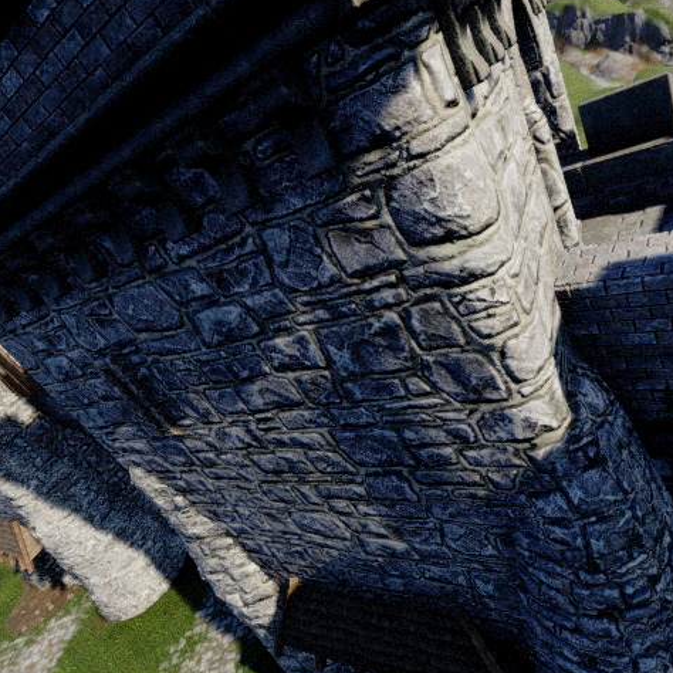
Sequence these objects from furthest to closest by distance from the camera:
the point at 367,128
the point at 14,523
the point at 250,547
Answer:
the point at 14,523
the point at 250,547
the point at 367,128

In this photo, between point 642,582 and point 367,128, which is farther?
point 642,582

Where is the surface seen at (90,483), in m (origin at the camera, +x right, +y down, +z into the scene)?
(-10.17, 6.06, 19.68)

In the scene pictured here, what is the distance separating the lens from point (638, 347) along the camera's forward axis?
5.28 m

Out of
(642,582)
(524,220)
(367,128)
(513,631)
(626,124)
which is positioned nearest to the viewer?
(367,128)

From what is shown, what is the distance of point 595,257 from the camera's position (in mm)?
5467

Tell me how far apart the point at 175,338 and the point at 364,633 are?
287 inches

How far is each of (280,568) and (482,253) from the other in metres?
9.53

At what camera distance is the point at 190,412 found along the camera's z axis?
307 inches

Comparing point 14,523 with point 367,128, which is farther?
point 14,523

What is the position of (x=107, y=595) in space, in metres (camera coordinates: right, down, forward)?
(-9.47, 10.74, 19.82)

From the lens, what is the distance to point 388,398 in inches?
217

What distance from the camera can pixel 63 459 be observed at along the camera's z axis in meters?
19.1

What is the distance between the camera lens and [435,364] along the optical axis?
4847 millimetres

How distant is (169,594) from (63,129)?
2113 centimetres

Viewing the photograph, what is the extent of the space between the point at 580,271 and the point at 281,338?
12.3 feet

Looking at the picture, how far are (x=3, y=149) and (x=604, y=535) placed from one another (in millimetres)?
7763

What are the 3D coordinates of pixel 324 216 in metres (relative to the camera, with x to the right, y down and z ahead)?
(-0.10, -1.14, 4.26)

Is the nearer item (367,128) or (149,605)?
(367,128)

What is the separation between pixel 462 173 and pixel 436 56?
90 cm

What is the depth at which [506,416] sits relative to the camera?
16.1ft

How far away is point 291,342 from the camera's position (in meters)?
5.61

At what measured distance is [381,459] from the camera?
6.37 meters
